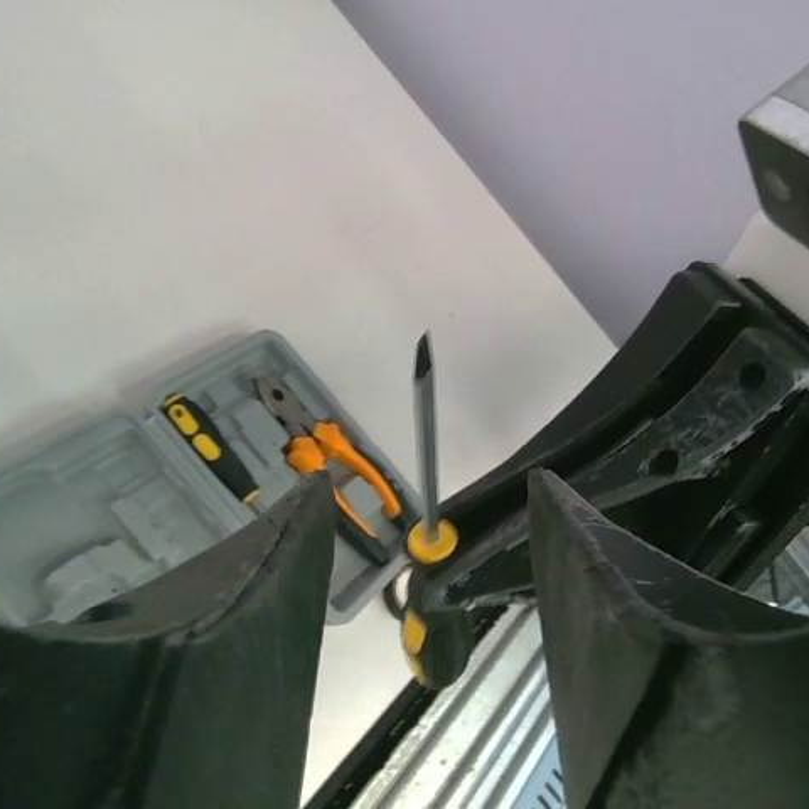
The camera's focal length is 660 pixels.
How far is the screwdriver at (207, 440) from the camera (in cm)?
43.2
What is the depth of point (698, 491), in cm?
19.3
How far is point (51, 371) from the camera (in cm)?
41.8
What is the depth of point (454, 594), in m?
0.196
